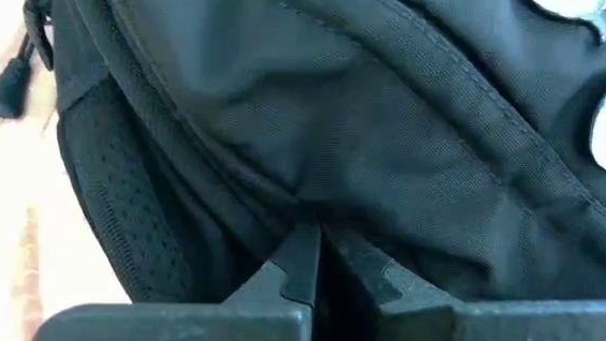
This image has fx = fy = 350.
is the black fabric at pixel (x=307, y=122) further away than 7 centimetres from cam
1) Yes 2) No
1)
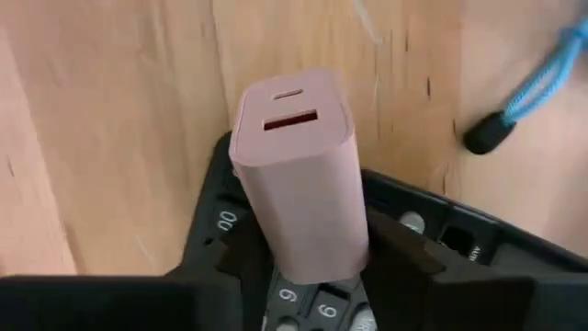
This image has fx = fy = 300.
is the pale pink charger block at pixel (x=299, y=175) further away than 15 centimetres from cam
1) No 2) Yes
1)
